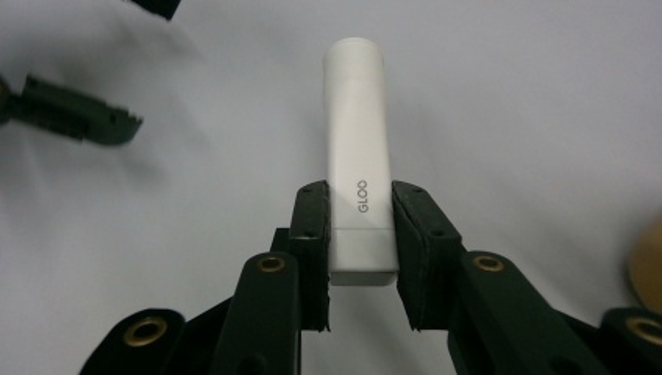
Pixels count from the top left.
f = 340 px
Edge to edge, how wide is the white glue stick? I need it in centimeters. 1.7
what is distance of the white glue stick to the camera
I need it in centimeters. 8.7
